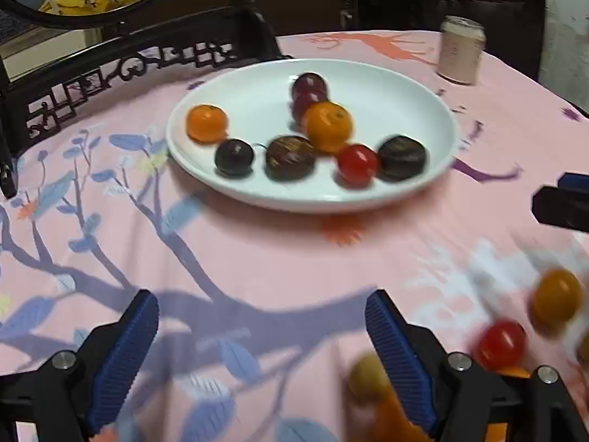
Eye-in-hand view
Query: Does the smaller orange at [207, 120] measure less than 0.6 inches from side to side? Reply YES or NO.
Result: NO
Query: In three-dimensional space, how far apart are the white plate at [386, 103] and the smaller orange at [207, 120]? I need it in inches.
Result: 7.4
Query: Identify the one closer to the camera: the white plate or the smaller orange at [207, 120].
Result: smaller orange
